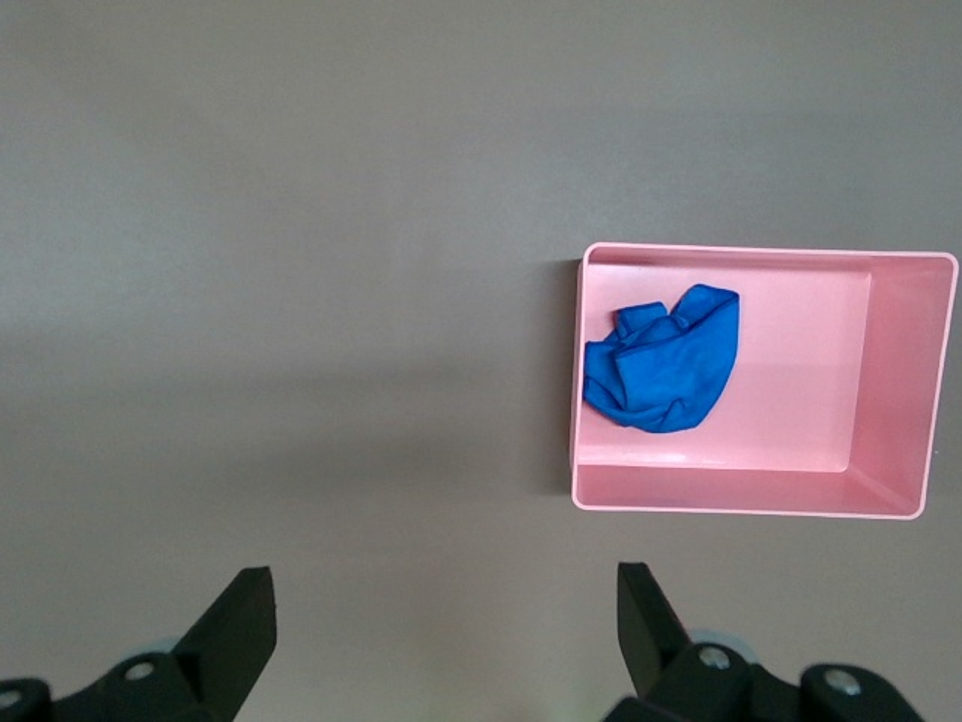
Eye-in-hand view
Verify: width of the blue cloth > 8 cm? Reply YES or NO.

YES.

Between the blue cloth at pixel 656,376 and the pink bin at pixel 819,427, how far is it in cm? Round it. Tell me briefly.

Looks like 20 cm.

Give me the range from the camera to the blue cloth. Use cm. Round it. Tell me briefly.

The blue cloth sits about 57 cm away.

